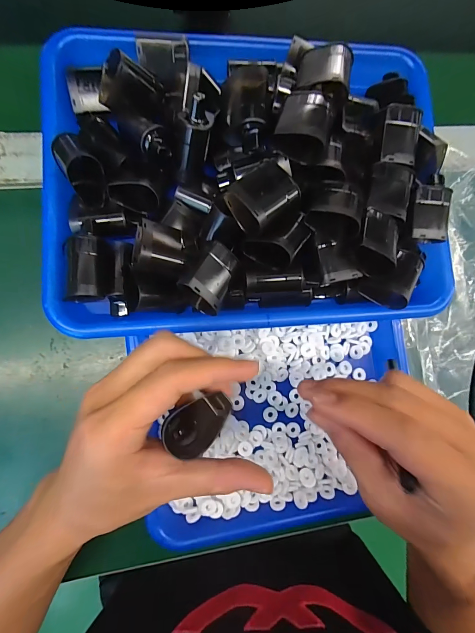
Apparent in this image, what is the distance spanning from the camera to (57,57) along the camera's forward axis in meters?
0.240

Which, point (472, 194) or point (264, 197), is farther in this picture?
point (472, 194)

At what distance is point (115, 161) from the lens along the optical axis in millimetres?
238

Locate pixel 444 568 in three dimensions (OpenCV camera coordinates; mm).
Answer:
(124, 150, 182)

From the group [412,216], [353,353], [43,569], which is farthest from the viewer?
[353,353]

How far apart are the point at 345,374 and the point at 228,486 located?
0.182 m

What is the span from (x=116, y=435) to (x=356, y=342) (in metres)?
0.238

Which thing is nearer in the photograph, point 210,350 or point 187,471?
point 187,471

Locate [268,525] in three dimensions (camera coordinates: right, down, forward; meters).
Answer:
(0.027, 0.180, 0.265)

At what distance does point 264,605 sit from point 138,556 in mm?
115

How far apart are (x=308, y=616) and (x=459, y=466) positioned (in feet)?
0.695

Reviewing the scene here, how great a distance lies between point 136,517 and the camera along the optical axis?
165 mm

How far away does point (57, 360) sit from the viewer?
10.71 inches

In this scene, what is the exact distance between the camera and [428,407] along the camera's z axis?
0.528ft

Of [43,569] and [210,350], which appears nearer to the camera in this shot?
[43,569]

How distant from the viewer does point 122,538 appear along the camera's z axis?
27.1 centimetres

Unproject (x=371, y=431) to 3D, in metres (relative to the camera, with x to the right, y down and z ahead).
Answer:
(0.063, 0.055, 0.145)

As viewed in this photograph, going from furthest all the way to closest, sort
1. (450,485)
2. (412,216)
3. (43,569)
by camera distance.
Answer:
1. (412,216)
2. (43,569)
3. (450,485)

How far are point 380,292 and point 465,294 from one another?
0.147 meters

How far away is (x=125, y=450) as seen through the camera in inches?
5.56

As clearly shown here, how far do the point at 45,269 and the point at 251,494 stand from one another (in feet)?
0.822

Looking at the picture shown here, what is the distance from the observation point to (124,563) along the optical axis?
0.865ft

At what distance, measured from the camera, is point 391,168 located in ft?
0.786
